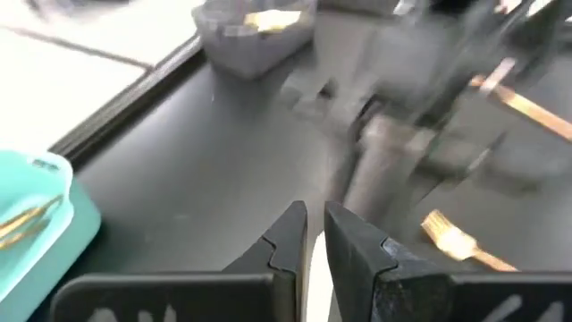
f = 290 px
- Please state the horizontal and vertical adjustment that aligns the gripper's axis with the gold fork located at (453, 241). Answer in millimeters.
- right 145 mm; down 107 mm
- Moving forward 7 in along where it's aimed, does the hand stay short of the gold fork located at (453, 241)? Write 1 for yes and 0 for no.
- 0
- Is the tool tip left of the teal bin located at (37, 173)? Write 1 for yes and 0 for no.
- 0
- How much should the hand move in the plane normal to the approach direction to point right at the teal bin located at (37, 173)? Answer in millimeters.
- left 280 mm; down 59 mm
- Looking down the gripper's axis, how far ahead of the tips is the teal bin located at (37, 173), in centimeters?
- ~18.6 cm
